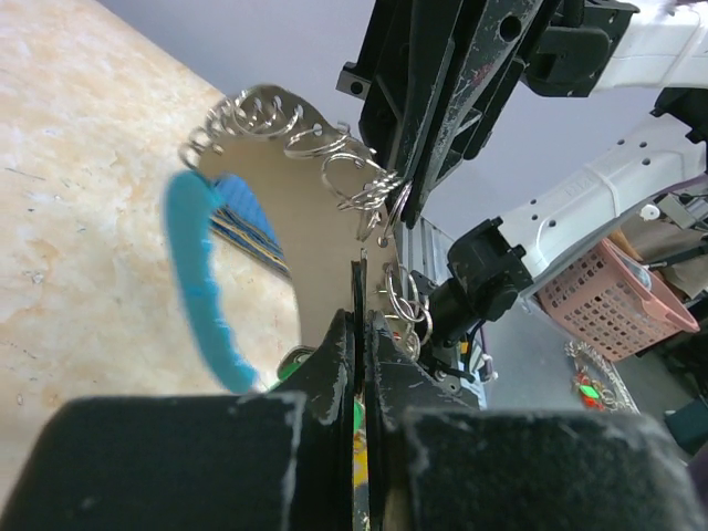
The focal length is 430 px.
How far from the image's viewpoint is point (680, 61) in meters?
0.319

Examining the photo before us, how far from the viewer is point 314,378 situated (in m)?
0.087

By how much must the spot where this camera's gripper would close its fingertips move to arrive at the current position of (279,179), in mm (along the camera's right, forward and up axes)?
(-32, 19, 53)

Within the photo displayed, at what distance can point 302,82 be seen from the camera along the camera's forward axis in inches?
27.16

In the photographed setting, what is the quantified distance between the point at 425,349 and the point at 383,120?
346 millimetres

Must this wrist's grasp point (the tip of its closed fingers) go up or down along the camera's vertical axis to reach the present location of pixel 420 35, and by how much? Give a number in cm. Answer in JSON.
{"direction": "up", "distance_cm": 10.3}

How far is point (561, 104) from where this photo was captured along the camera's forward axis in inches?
26.76

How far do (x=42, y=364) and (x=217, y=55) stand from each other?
58.2 cm

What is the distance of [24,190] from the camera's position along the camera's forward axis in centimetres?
31.8

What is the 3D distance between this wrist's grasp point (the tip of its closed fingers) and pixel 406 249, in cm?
53.3

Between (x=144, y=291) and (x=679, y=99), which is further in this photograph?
(x=679, y=99)

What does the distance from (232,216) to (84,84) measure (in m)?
0.222

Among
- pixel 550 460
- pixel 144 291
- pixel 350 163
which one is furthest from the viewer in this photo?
pixel 144 291

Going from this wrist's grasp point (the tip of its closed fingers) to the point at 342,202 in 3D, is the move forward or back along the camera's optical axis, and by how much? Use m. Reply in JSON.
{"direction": "forward", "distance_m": 0.020}

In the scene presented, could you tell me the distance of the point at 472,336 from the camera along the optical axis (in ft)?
1.831

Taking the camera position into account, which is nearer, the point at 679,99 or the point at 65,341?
the point at 65,341

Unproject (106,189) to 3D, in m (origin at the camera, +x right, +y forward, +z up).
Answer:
(-0.218, 0.369, 0.066)

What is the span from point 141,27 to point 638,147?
0.704 metres

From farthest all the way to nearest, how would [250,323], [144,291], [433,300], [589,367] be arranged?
[589,367] > [433,300] > [250,323] > [144,291]

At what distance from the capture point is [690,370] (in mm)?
3710

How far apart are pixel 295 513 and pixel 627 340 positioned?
3.363 feet

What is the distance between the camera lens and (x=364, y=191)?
16.8cm

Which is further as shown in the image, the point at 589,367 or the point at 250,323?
the point at 589,367

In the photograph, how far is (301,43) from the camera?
2.165 feet

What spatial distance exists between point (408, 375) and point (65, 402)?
24.0cm

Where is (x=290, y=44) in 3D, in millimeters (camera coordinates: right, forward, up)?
(-107, 662, 341)

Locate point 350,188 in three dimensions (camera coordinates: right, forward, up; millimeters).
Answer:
(-4, 168, 30)
